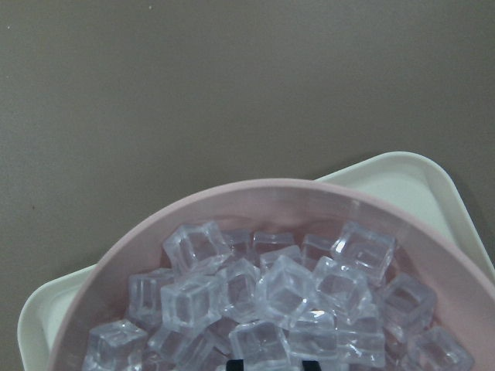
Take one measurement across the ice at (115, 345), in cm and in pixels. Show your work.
Real size ~ 2.6 cm
Edge pixels: (88, 345), (144, 345)
Apparent size = 144 - 88 = 56 px
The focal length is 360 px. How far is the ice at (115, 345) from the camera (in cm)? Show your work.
Depth = focal length * real size / apparent size = 360 * 2.6 / 56 = 16.7 cm
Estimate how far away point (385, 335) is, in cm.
17.8
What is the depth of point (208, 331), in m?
0.178
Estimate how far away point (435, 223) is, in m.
0.236
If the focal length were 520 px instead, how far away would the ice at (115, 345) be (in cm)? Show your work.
Depth = focal length * real size / apparent size = 520 * 2.6 / 56 = 24.1 cm
